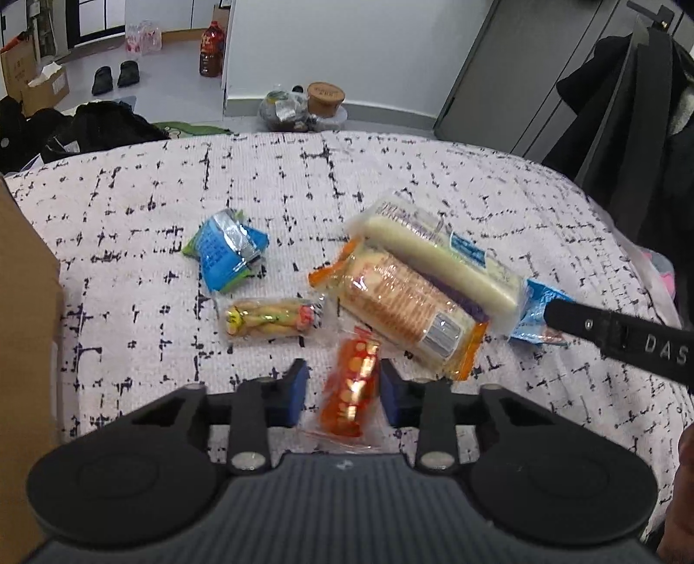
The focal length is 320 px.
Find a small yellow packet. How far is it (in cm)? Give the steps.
Position in the image: (269, 321)
Edges: (221, 319), (323, 317)
Span in the image = √((323 − 221)² + (319 − 317)²) = 102 px
Physical span ≈ 5.4 cm
Distance from the camera = focal length × physical span / span in the image = 320 × 5.4 / 102 = 16.9 cm
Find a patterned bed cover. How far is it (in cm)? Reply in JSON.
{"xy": [130, 217], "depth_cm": 19.4}
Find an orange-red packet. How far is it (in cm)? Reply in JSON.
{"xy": [351, 386], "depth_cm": 14.8}
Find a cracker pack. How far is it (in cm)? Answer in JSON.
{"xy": [404, 304], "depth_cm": 17.6}
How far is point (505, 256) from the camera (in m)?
0.246
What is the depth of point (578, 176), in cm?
39.6
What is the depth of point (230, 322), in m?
0.159
